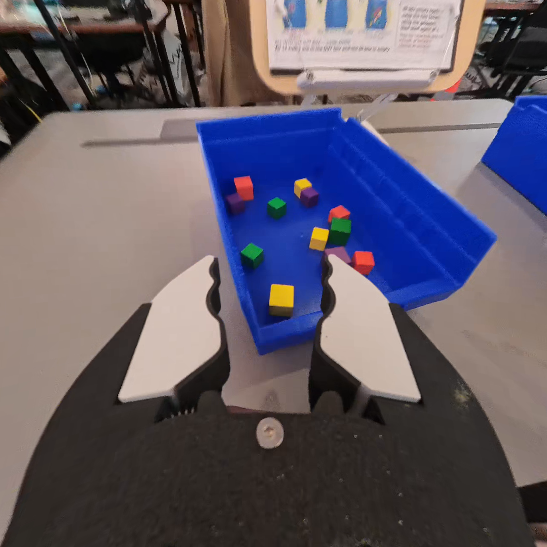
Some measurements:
what's the real distance point (199, 68) to point (503, 90)
Measure in millimetres.
=> 3630
what's the real distance point (26, 502) to point (489, 389)
Measure in millimetres.
=> 307
what's the real distance point (88, 234) to point (36, 386)
Measure in millimetres.
=> 197
Does the gap between the lens and point (26, 502) exceed 79 millimetres? True or false?
=> False
Could you estimate how far point (199, 68) is from the camera? Measure in millimetres.
=> 3113
i need the depth for point (36, 386)
Measure in millimetres.
=> 206
Distance from camera: which is greater, point (489, 389) or point (88, 234)?
=> point (88, 234)
Check whether the distance from the camera to point (503, 90) is below 2000 millimetres. True or false?
=> False
